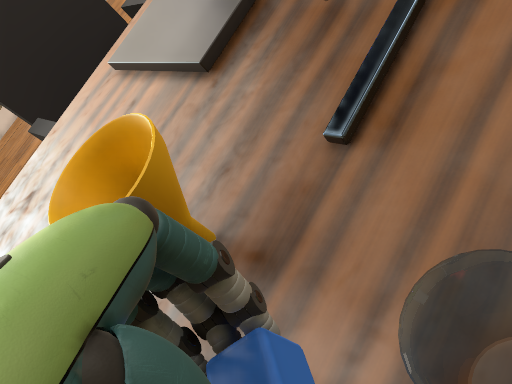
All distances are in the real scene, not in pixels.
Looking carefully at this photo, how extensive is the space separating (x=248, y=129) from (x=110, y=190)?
0.498ft

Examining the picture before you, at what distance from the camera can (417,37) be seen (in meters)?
0.389

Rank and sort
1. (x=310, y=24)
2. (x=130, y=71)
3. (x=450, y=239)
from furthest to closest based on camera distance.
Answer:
(x=130, y=71), (x=310, y=24), (x=450, y=239)

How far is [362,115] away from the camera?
0.372 metres

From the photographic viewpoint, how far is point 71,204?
0.350m

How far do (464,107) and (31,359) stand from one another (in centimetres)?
32.4

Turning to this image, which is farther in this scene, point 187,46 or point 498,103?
point 187,46

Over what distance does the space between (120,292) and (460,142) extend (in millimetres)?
276

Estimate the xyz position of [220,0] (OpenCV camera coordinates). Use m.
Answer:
(-0.046, -0.250, 0.596)

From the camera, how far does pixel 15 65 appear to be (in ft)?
4.362

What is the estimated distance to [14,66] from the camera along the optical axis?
1.328 m

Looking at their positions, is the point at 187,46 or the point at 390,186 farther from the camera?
the point at 187,46

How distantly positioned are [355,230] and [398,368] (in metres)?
0.098

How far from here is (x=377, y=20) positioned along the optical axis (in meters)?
0.430

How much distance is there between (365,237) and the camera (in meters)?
0.317

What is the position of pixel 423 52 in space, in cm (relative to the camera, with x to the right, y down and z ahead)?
(13.8, -11.5, 37.7)

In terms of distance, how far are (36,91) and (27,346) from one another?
148.4 cm

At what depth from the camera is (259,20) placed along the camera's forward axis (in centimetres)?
55.4

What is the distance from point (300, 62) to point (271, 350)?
351 mm

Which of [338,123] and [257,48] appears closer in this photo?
[338,123]

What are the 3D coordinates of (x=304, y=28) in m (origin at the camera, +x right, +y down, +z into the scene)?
(0.052, -0.176, 0.491)

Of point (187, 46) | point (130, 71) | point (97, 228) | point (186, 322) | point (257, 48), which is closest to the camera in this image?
point (97, 228)

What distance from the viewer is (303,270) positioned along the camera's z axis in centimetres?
33.1
